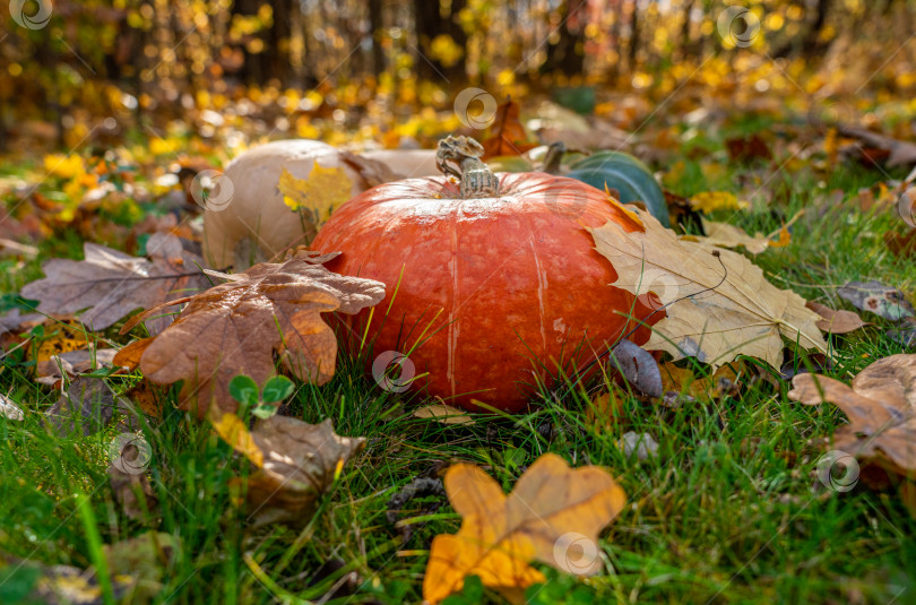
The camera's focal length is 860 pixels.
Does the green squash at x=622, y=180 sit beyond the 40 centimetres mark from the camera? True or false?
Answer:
true
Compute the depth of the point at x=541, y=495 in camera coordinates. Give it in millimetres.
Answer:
394 millimetres
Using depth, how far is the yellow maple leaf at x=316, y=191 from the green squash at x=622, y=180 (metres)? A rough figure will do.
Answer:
0.25 metres
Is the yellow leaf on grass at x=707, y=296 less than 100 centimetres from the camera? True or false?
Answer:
true
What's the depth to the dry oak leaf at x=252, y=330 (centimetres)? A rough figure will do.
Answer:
46 centimetres
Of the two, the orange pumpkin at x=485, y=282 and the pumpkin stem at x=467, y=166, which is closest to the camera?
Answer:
the orange pumpkin
